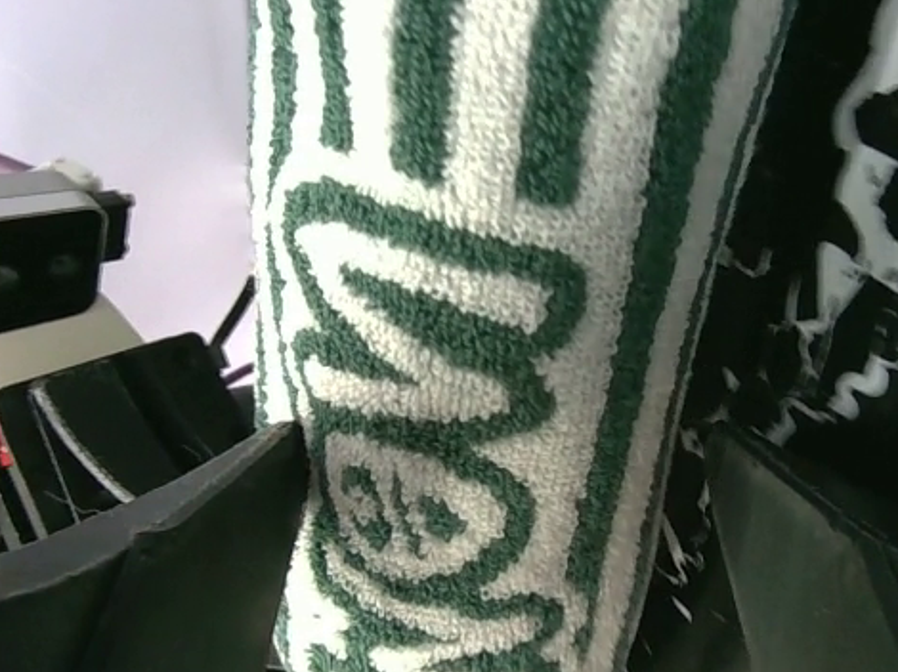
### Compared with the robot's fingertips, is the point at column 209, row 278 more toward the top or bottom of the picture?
Top.

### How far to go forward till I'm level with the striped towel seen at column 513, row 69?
0.006 metres forward.

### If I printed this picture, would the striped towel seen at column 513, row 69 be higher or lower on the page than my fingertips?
Higher.

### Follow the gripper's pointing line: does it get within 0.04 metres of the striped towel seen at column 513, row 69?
No.

